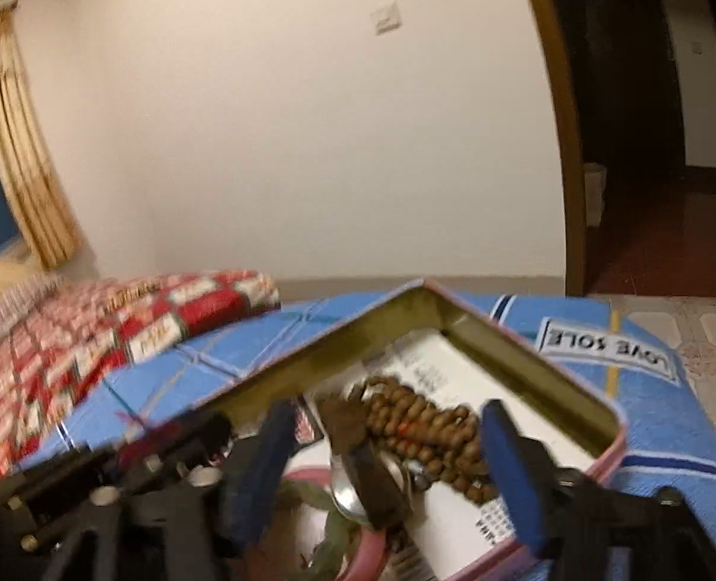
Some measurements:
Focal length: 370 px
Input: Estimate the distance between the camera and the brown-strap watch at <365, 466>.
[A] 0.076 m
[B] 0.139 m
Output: B
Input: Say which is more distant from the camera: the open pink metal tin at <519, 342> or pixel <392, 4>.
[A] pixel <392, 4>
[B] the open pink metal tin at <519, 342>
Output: A
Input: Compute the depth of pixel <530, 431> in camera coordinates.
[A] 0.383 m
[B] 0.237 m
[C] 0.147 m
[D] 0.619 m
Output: C
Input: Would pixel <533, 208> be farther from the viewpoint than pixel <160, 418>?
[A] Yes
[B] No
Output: A
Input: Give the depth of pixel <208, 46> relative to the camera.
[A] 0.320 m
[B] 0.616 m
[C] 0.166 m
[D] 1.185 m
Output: D
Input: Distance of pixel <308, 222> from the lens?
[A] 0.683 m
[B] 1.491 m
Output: B
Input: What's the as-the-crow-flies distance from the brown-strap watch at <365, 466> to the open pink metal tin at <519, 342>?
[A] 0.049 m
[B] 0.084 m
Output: B
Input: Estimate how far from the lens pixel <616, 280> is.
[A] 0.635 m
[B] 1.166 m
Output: B
